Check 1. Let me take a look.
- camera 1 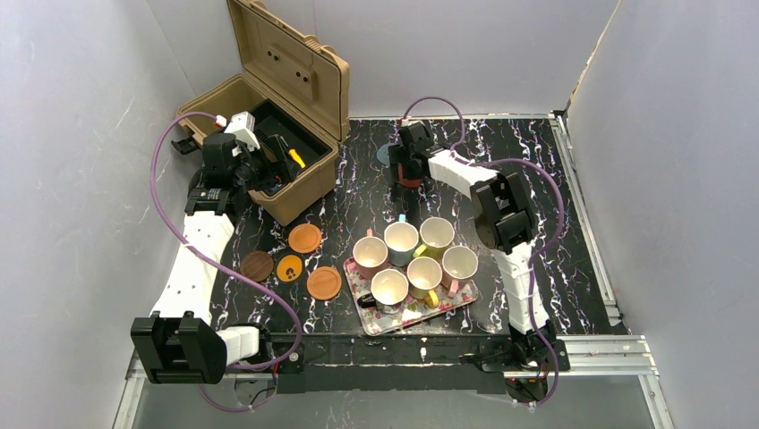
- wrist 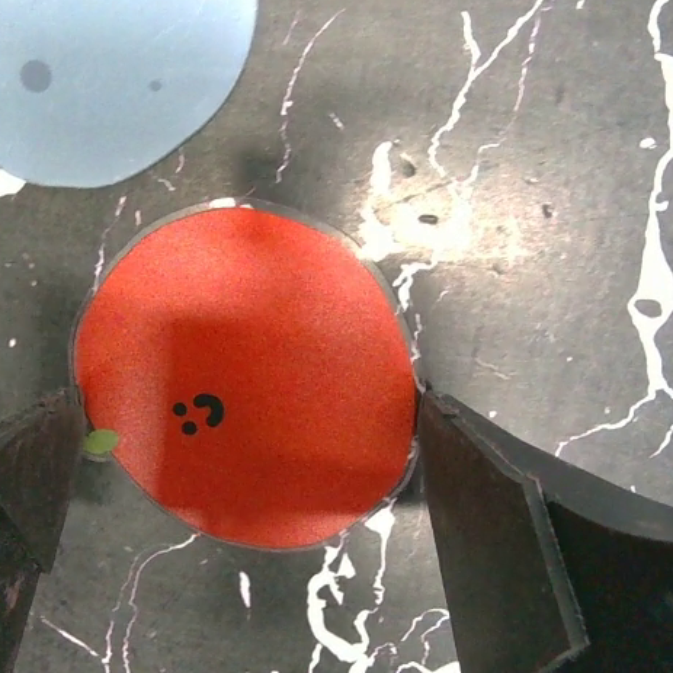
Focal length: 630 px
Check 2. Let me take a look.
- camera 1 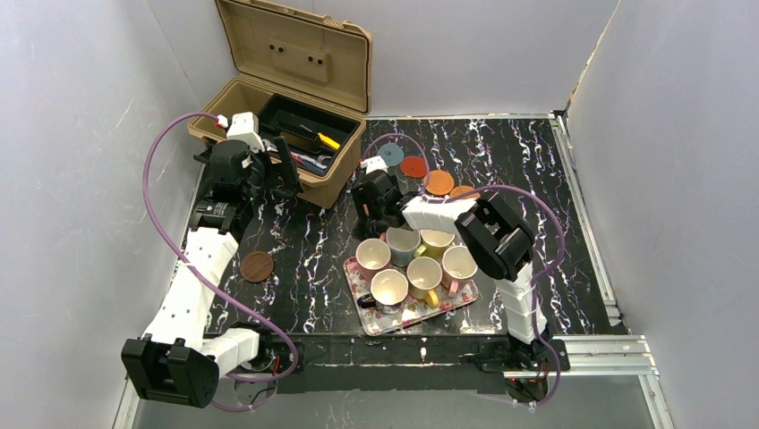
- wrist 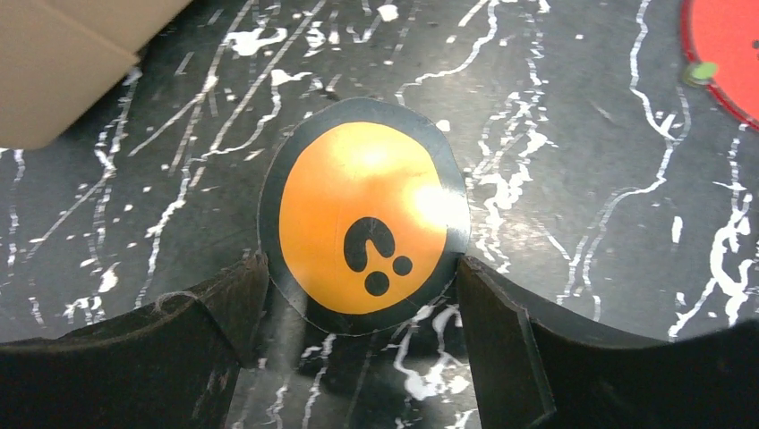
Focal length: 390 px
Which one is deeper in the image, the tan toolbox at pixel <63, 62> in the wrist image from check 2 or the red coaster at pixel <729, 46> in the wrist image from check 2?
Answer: red coaster
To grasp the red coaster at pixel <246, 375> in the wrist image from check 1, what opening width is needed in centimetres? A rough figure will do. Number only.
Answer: 8
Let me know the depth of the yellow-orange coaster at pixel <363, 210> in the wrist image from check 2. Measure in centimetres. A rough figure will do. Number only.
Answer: 15
